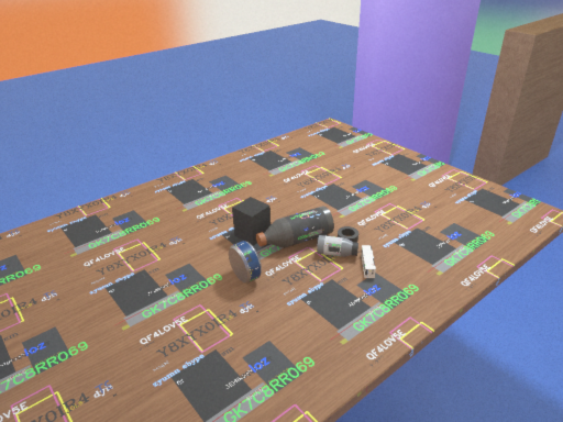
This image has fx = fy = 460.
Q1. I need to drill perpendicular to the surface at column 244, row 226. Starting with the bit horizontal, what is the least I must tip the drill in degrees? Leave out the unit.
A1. 0

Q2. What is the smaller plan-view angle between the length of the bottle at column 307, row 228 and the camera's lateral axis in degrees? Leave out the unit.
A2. 26

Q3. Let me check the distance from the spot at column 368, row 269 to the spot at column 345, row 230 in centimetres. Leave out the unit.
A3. 16

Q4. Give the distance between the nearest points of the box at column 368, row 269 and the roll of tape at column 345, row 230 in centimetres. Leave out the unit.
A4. 4

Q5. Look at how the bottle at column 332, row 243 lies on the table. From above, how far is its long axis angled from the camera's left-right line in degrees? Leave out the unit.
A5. 13

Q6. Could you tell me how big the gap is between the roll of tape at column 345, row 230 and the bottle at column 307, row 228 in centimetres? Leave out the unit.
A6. 1

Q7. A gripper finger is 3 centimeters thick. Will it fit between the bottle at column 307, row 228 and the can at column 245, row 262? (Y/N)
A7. Y

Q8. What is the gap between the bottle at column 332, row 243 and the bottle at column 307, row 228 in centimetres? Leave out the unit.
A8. 1

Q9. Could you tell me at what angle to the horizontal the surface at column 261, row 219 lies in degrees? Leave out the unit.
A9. 89

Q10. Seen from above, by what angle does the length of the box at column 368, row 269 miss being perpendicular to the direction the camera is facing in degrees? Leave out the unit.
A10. 87

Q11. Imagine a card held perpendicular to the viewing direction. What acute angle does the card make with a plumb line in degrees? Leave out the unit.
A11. 33

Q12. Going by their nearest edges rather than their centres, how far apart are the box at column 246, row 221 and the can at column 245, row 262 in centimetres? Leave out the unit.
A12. 7

